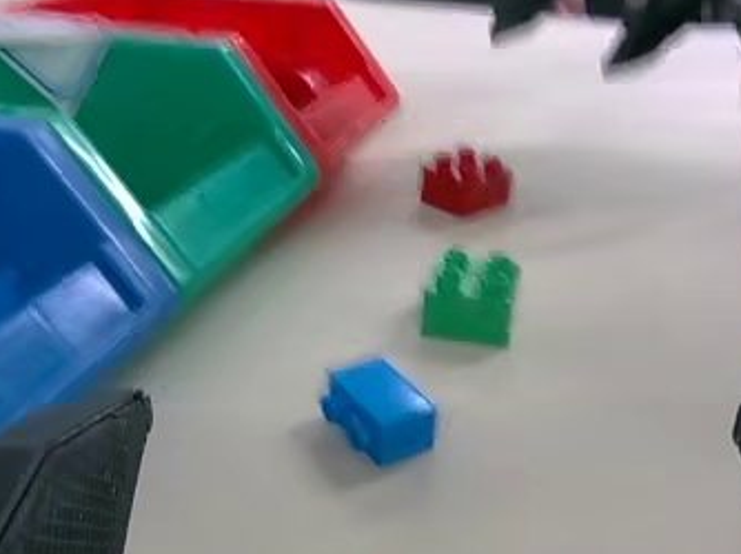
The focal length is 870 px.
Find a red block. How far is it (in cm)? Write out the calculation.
Position in the image: (467, 180)
Opposite edges: (424, 168), (508, 196)
Apparent span = √((508 - 424)² + (196 - 168)²) = 89 px
Physical span ≈ 4.2 cm
Depth = focal length × physical span / apparent span = 870 × 4.2 / 89 = 41.1 cm
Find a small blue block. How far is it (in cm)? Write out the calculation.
Position in the image: (373, 402)
Opposite edges: (338, 370), (420, 451)
Apparent span = √((420 - 338)² + (451 - 370)²) = 115 px
Physical span ≈ 3.5 cm
Depth = focal length × physical span / apparent span = 870 × 3.5 / 115 = 26.5 cm
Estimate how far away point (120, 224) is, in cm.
25.8
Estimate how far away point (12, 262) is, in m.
0.267
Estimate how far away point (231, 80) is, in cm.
34.9
